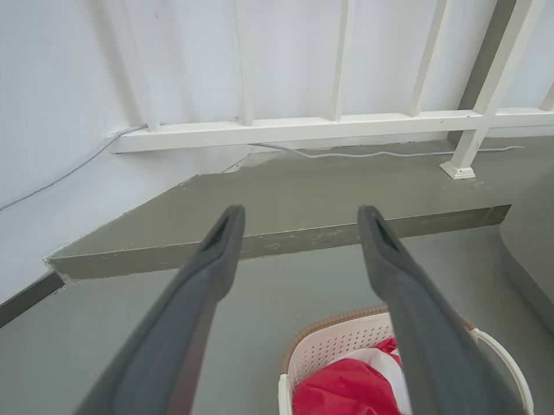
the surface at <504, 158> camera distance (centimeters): 82.7
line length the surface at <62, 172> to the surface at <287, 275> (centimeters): 47.2
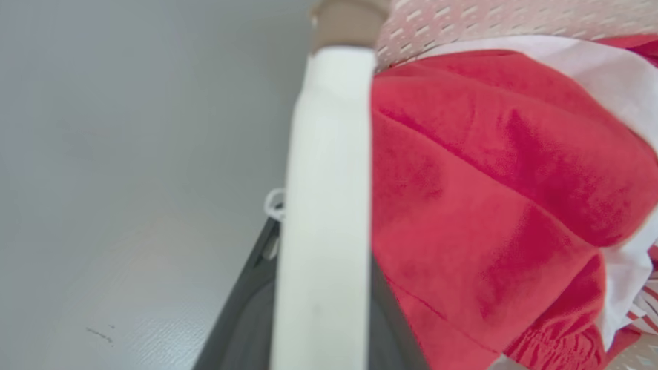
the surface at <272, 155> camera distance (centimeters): 18.1
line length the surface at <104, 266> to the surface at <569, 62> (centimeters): 23.0
